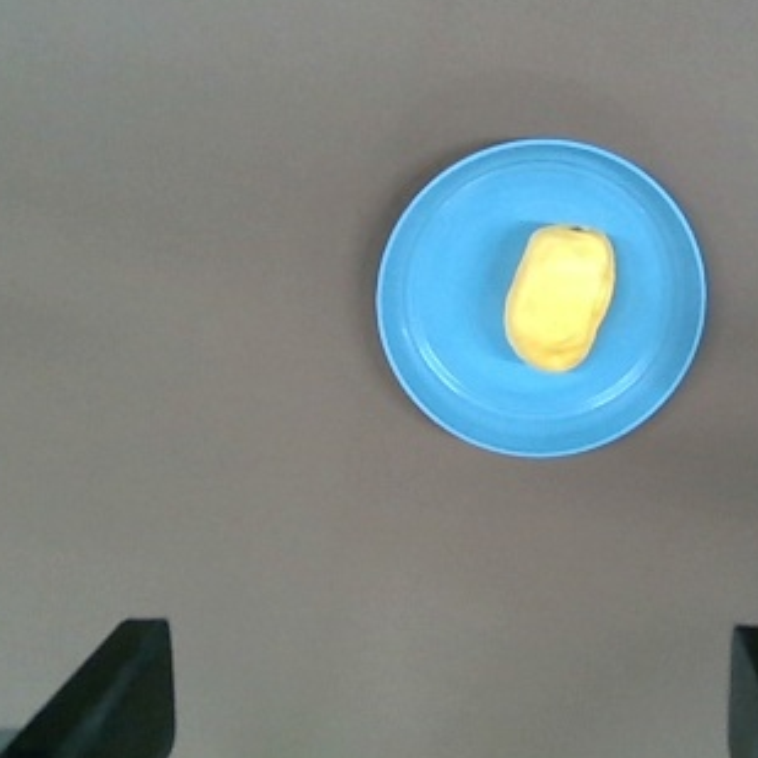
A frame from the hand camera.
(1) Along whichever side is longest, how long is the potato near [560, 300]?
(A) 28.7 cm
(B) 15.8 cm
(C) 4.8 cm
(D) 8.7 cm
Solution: D
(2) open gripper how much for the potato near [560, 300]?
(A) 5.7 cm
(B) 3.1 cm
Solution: A
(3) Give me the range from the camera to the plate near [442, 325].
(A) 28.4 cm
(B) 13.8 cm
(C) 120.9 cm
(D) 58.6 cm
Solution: D
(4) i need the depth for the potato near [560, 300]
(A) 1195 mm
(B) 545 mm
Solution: B
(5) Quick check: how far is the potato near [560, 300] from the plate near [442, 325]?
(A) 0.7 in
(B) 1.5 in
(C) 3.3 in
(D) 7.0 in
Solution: C
